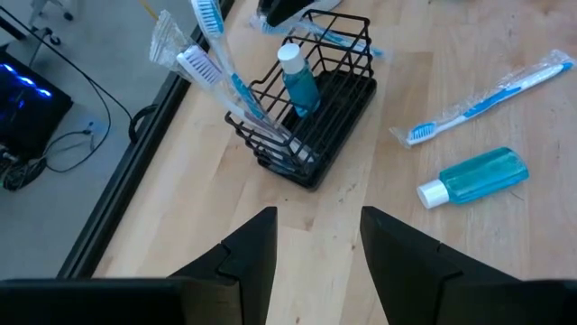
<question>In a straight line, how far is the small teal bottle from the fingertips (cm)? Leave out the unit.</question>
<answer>22.2</answer>
